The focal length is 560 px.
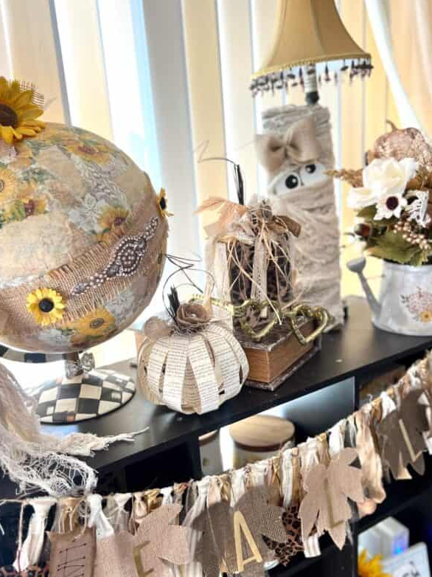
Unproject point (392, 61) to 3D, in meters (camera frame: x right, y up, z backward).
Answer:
(0.42, 0.54, -1.39)

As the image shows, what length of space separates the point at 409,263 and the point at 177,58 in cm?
63

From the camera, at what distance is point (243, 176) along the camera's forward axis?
4.38 feet

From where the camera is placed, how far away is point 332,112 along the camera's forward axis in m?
1.53

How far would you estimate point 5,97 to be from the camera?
0.74 m

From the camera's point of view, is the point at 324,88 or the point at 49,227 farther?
the point at 324,88

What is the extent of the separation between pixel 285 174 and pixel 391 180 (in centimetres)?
20

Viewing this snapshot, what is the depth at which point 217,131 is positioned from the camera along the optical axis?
1273mm

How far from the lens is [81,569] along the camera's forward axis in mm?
752

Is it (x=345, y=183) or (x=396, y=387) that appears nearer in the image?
(x=396, y=387)

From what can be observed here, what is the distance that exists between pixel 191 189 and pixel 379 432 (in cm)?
63

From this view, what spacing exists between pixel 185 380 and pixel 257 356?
0.16 m

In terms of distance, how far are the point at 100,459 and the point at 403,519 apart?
3.67ft

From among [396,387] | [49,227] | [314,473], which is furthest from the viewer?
[396,387]

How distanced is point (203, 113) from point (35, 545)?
92 centimetres

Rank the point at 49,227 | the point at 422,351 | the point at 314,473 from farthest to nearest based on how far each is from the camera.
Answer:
the point at 422,351 > the point at 314,473 > the point at 49,227

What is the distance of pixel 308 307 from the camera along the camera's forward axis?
1059 millimetres

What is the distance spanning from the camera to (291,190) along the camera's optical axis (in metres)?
1.12

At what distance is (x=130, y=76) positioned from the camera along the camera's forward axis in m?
1.14

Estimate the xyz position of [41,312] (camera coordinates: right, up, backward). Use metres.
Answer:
(-0.23, -0.03, -0.72)

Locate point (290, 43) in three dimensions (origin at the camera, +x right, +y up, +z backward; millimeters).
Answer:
(140, 465, -1102)

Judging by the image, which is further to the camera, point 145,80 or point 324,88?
point 324,88

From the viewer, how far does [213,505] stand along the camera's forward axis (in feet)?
2.73
